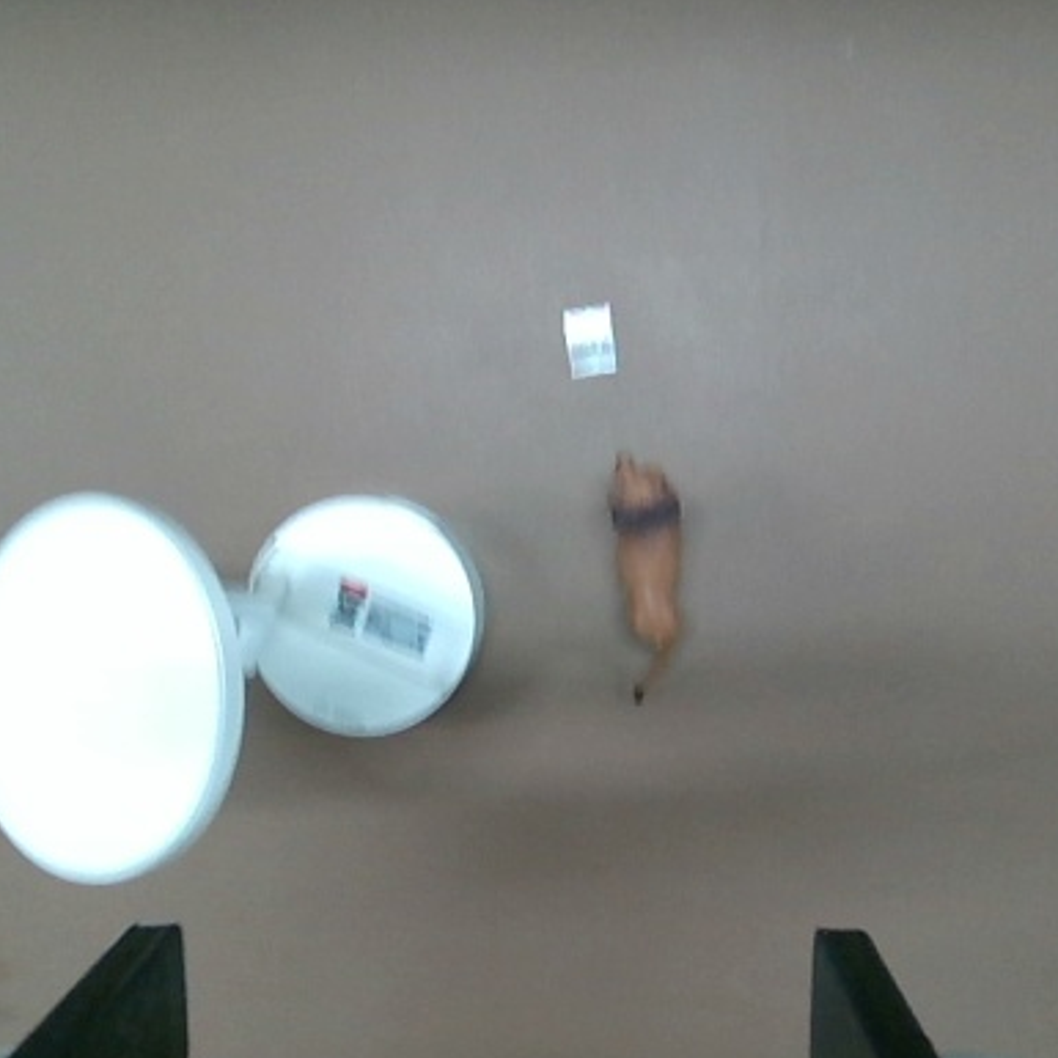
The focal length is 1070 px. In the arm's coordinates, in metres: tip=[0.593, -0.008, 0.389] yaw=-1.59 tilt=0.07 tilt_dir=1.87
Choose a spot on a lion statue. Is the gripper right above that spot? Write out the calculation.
Lion statue: pixel (647, 572)
Where the gripper would land: (599, 585)
Gap right in the picture ≈ 0.025 m
Gap up in the picture ≈ 0.012 m
Picture right, in the arm's axes = (cos(yaw), sin(yaw)) = (cos(-1.59), sin(-1.59)) = (-0.019, -1.000)
Picture up, in the arm's axes = (-sin(yaw), cos(yaw)) = (1.000, -0.019)
Move = gap right · picture right + gap up · picture up = 0.025 · (-0.019, -1.000) + 0.012 · (1.000, -0.019) = (0.012, -0.025) m
Target = tip + move = (0.593, -0.008) + (0.012, -0.025) = (0.605, -0.033) m
Length of the move = √(0.012² + (-0.025)²) = 0.028 m
Lined up (within 0.02 m)? 0.028 ≥ 0.02, so no
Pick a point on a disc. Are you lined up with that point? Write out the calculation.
Disc: pixel (100, 682)
Where the gripper would land: (599, 585)
Gap right in the picture ≈ -0.143 m
Gap up in the picture ≈ 0.006 m, ignoring height (the point only appears below the landing spot because of the viewpoint)
Picture right, in the arm's axes = (cos(yaw), sin(yaw)) = (cos(-1.59), sin(-1.59)) = (-0.019, -1.000)
Picture up, in the arm's axes = (-sin(yaw), cos(yaw)) = (1.000, -0.019)
Move = gap right · picture right + gap up · picture up = -0.143 · (-0.019, -1.000) + 0.006 · (1.000, -0.019) = (0.009, 0.143) m
Target = tip + move = (0.593, -0.008) + (0.009, 0.143) = (0.602, 0.135) m
Length of the move = √(0.009² + 0.143²) = 0.143 m
Lined up (within 0.02 m)? 0.143 ≥ 0.02, so no
